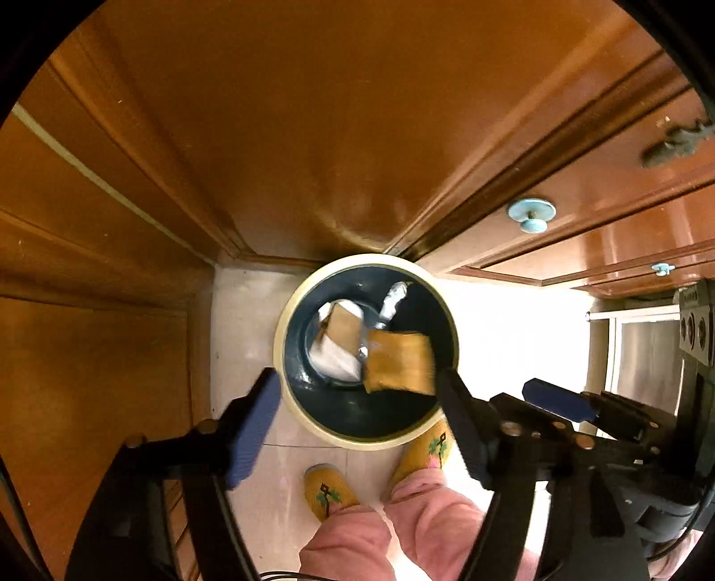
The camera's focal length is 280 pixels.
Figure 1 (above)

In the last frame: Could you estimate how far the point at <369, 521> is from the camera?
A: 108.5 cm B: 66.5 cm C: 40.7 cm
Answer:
C
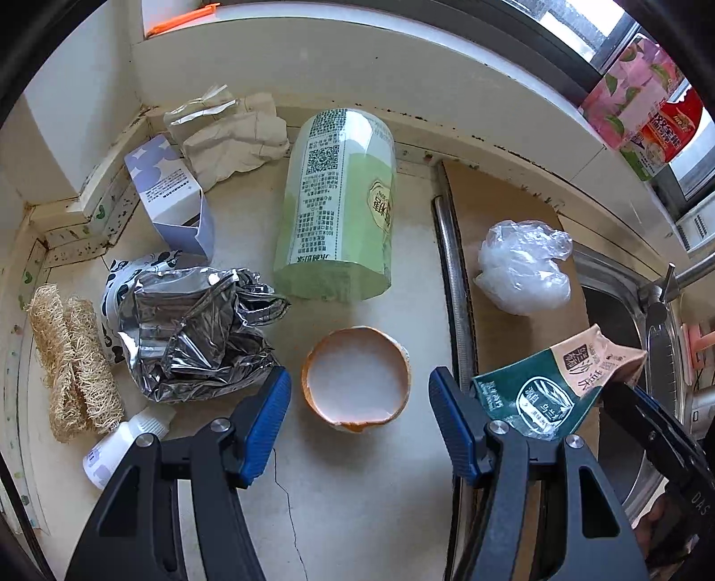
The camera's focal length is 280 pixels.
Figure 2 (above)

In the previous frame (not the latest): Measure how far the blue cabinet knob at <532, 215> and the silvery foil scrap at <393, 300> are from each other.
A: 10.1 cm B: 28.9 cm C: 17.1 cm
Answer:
B
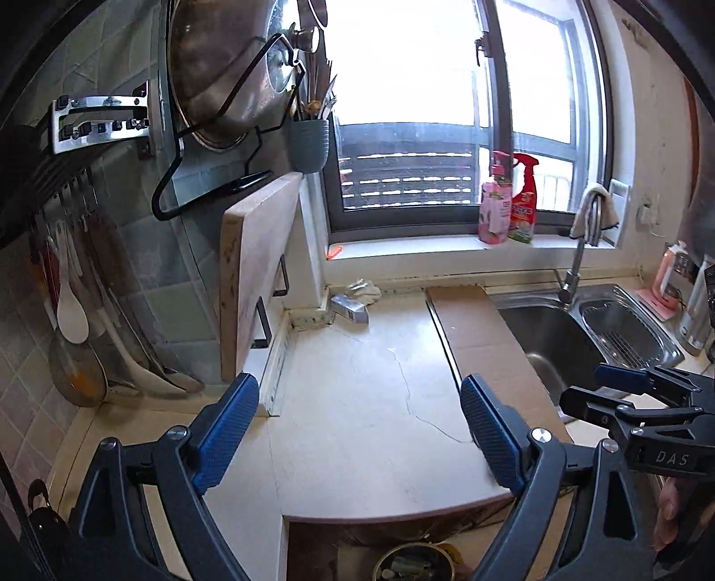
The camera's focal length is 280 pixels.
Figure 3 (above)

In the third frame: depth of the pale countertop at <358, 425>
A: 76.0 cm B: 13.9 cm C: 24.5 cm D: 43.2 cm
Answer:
D
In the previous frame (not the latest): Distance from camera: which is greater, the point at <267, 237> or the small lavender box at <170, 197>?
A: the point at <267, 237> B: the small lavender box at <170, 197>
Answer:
A
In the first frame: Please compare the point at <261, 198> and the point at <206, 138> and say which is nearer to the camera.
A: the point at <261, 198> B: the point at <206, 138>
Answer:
B
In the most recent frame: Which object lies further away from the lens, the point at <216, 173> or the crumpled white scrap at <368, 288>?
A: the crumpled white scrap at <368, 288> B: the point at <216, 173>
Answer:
A
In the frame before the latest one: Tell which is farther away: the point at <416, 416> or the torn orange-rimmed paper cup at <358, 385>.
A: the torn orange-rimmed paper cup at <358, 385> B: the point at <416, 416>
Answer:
B
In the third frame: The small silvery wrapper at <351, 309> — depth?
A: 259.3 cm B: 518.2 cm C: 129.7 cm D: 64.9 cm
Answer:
D
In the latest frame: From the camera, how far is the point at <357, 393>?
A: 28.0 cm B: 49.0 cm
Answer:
B
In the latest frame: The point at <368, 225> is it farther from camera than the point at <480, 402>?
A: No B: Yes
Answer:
B
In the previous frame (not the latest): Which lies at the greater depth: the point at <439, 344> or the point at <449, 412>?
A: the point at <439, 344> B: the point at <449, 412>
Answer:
A
